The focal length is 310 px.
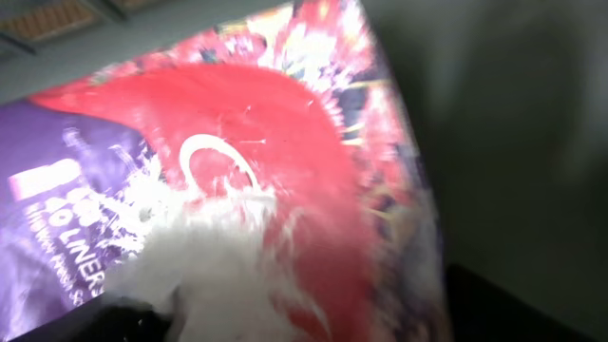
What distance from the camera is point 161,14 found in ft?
0.396

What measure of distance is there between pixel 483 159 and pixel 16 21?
0.181 m

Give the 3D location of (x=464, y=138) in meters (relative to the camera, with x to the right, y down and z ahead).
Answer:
(0.065, -0.014, 0.126)

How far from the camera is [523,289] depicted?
128 millimetres

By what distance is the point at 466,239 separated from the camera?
0.422 ft

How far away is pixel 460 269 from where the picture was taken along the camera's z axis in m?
0.087

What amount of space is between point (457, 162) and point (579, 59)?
0.062 m

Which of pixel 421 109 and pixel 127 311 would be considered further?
pixel 421 109

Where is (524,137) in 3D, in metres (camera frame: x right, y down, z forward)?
(0.090, -0.014, 0.125)

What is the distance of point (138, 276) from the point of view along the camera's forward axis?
7.9cm

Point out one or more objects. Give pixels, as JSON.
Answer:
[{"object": "glossy red-and-purple printed pack", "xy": [267, 180]}]

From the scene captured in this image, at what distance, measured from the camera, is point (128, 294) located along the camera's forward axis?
74mm

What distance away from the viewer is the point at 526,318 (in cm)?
6.1

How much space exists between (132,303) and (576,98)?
17.0 cm

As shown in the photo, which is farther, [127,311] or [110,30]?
[110,30]

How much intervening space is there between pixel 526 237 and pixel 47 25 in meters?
0.203

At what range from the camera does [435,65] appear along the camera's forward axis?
0.124 meters
